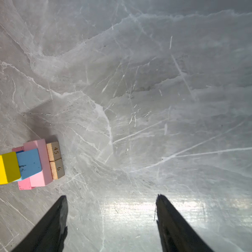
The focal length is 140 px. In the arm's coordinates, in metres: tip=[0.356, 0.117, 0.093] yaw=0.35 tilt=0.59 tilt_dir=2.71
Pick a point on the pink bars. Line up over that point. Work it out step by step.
Pink bars: at (46, 170)
Spot straight below the gripper: (140, 163)
Error right in the picture ≈ -0.126 m
Error up in the picture ≈ -0.019 m
Picture right, in the arm's axes = (cos(yaw), sin(yaw)) = (cos(0.35), sin(0.35)) = (0.939, 0.343)
Picture up, in the arm's axes = (-sin(yaw), cos(yaw)) = (-0.343, 0.939)
Move = error right × picture right + error up × picture up = -0.126 × (0.939, 0.343) + (-0.019) × (-0.343, 0.939) = (-0.112, -0.061) m
Goal = tip + move = (0.356, 0.117) + (-0.112, -0.061) = (0.244, 0.056) m
Distance to move = √((-0.112)² + (-0.061)²) = 0.128 m
Lined up before moving (within 0.02 m)? 0.128 ≥ 0.02, so no
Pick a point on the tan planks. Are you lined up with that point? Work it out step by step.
Tan planks: at (57, 163)
Spot straight below the gripper: (140, 163)
Error right in the picture ≈ -0.119 m
Error up in the picture ≈ -0.012 m
Picture right, in the arm's axes = (cos(yaw), sin(yaw)) = (cos(0.35), sin(0.35)) = (0.939, 0.343)
Picture up, in the arm's axes = (-sin(yaw), cos(yaw)) = (-0.343, 0.939)
Move = error right × picture right + error up × picture up = -0.119 × (0.939, 0.343) + (-0.012) × (-0.343, 0.939) = (-0.108, -0.052) m
Goal = tip + move = (0.356, 0.117) + (-0.108, -0.052) = (0.248, 0.065) m
Distance to move = √((-0.108)² + (-0.052)²) = 0.120 m
Lined up (within 0.02 m)? 0.120 ≥ 0.02, so no
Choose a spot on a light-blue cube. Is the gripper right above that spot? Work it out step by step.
Light-blue cube: at (28, 162)
Spot straight below the gripper: (140, 163)
Error right in the picture ≈ -0.128 m
Error up in the picture ≈ -0.001 m
Picture right, in the arm's axes = (cos(yaw), sin(yaw)) = (cos(0.35), sin(0.35)) = (0.939, 0.343)
Picture up, in the arm's axes = (-sin(yaw), cos(yaw)) = (-0.343, 0.939)
Move = error right × picture right + error up × picture up = -0.128 × (0.939, 0.343) + (-0.001) × (-0.343, 0.939) = (-0.120, -0.045) m
Goal = tip + move = (0.356, 0.117) + (-0.120, -0.045) = (0.236, 0.072) m
Distance to move = √((-0.120)² + (-0.045)²) = 0.128 m
Lined up (within 0.02 m)? 0.128 ≥ 0.02, so no
